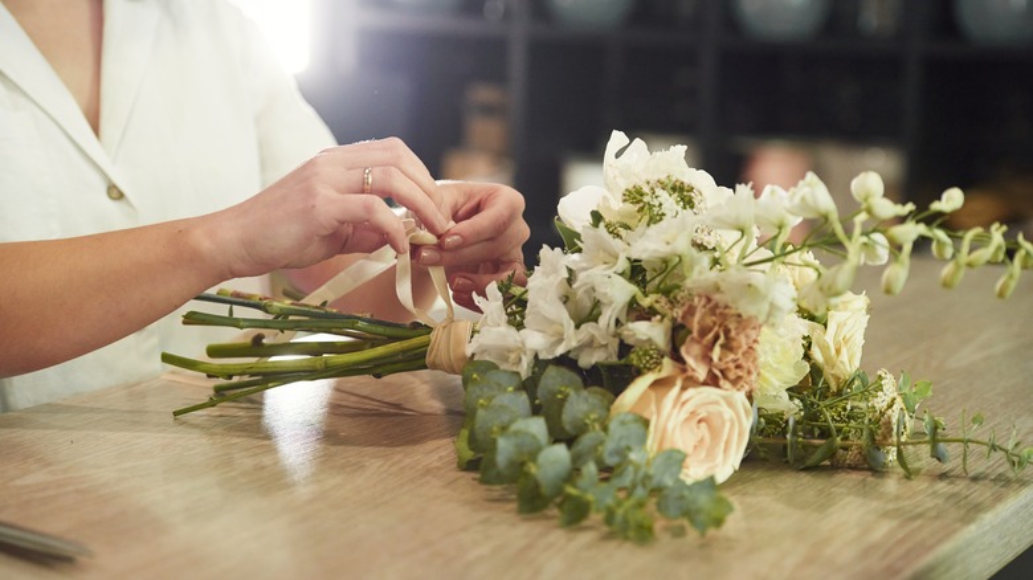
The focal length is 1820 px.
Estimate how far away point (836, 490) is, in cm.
105.7
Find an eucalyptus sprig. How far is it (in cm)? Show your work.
Pixel: (575, 453)
Edge pixels: (466, 400), (721, 525)
Apparent size = sqrt((721 - 466)**2 + (525 - 400)**2) = 284 px
True size ~ 15.8 cm
Distance from the camera = focal length * true size / apparent size = 1820 * 15.8 / 284 = 101.3 cm
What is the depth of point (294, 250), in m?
1.170
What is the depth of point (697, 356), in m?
1.029
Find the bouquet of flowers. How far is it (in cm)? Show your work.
Pixel: (674, 344)
Edge pixels: (184, 411), (1032, 265)
Apparent size = sqrt((1032 - 184)**2 + (411 - 265)**2) = 860 px
True size ~ 49.7 cm
Distance from the camera = focal length * true size / apparent size = 1820 * 49.7 / 860 = 105.2 cm
